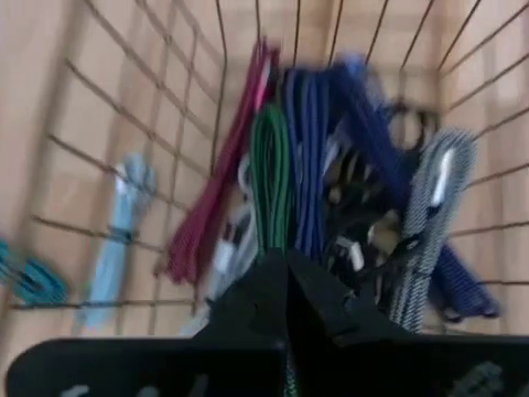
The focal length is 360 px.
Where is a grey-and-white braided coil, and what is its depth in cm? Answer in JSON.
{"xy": [451, 145], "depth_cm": 18.6}
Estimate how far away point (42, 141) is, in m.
0.264
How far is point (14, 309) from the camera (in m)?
0.238
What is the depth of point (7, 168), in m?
0.262
